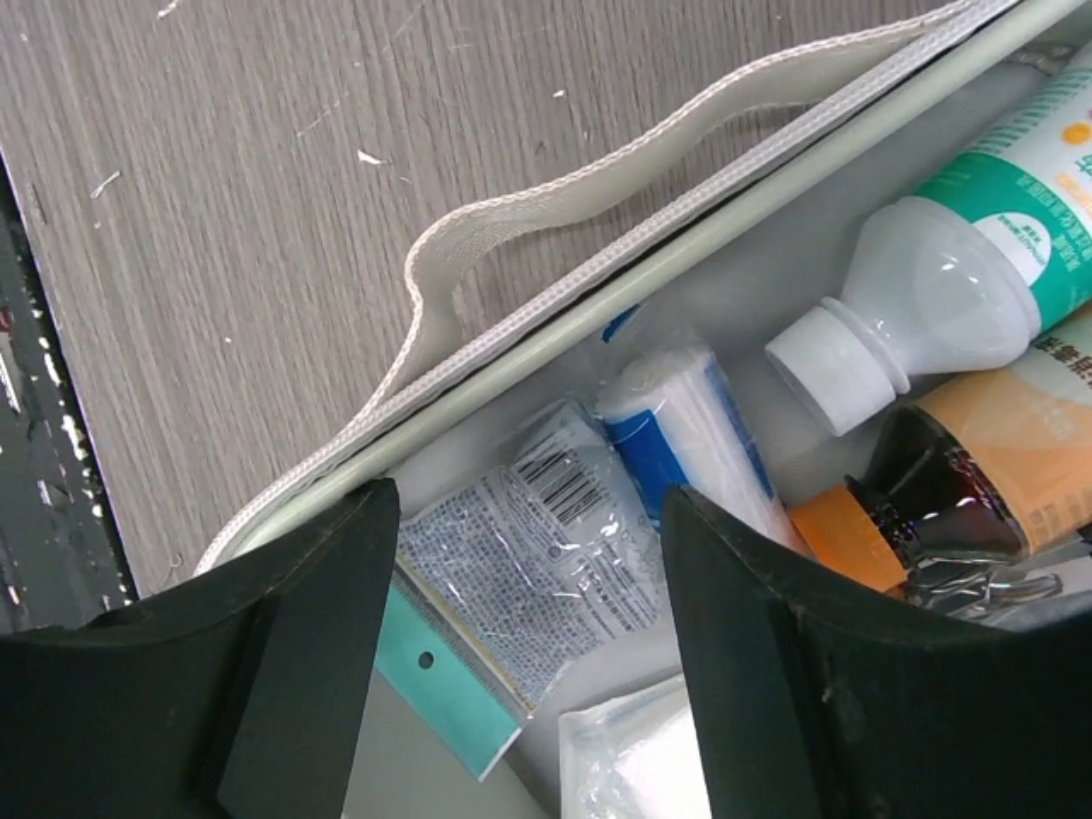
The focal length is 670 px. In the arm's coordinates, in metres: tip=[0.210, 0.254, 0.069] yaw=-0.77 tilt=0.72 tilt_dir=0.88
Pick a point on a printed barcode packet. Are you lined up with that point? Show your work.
Printed barcode packet: at (540, 555)
Where the gripper would land if lowered straight down: (538, 462)
Offset right in the image ≈ 0.000 m
Offset up in the image ≈ -0.026 m
Image right, in the arm's axes = (cos(yaw), sin(yaw)) = (cos(-0.77), sin(-0.77)) = (0.718, -0.696)
Image up, in the arm's axes = (-sin(yaw), cos(yaw)) = (0.696, 0.718)
Move = offset right × image right + offset up × image up = 0.000 × (0.718, -0.696) + (-0.026) × (0.696, 0.718) = (-0.018, -0.019) m
Target = tip + move = (0.210, 0.254) + (-0.018, -0.019) = (0.192, 0.235) m
Distance to move = √((-0.018)² + (-0.019)²) = 0.026 m
Lined up (within 0.02 m)? 0.026 ≥ 0.02, so no
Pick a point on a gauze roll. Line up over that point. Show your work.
Gauze roll: at (673, 418)
Where the gripper would land if lowered straight down: (538, 462)
Offset right in the image ≈ 0.033 m
Offset up in the image ≈ 0.016 m
Image right, in the arm's axes = (cos(yaw), sin(yaw)) = (cos(-0.77), sin(-0.77)) = (0.718, -0.696)
Image up, in the arm's axes = (-sin(yaw), cos(yaw)) = (0.696, 0.718)
Move = offset right × image right + offset up × image up = 0.033 × (0.718, -0.696) + 0.016 × (0.696, 0.718) = (0.035, -0.011) m
Target = tip + move = (0.210, 0.254) + (0.035, -0.011) = (0.245, 0.243) m
Distance to move = √(0.035² + (-0.011)²) = 0.037 m
Lined up to begin with (within 0.02 m)? 0.037 ≥ 0.02, so no
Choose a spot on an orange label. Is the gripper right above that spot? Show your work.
Orange label: at (1021, 417)
Where the gripper would land if lowered straight down: (538, 462)
Offset right in the image ≈ 0.108 m
Offset up in the image ≈ 0.017 m
Image right, in the arm's axes = (cos(yaw), sin(yaw)) = (cos(-0.77), sin(-0.77)) = (0.718, -0.696)
Image up, in the arm's axes = (-sin(yaw), cos(yaw)) = (0.696, 0.718)
Move = offset right × image right + offset up × image up = 0.108 × (0.718, -0.696) + 0.017 × (0.696, 0.718) = (0.089, -0.063) m
Target = tip + move = (0.210, 0.254) + (0.089, -0.063) = (0.299, 0.191) m
Distance to move = √(0.089² + (-0.063)²) = 0.109 m
Lined up (within 0.02 m)? 0.109 ≥ 0.02, so no
